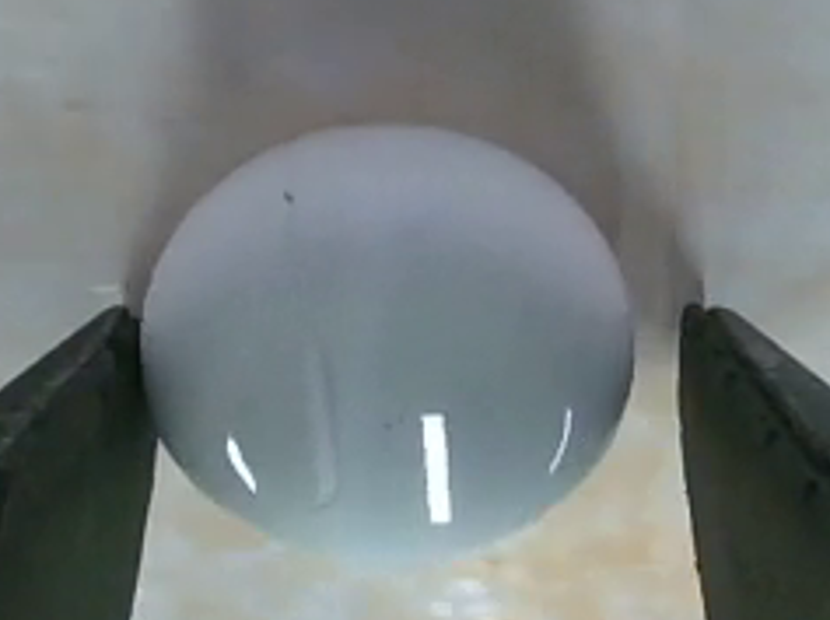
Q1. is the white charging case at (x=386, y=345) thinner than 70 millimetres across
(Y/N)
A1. Y

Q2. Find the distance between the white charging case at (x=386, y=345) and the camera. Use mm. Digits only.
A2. 127

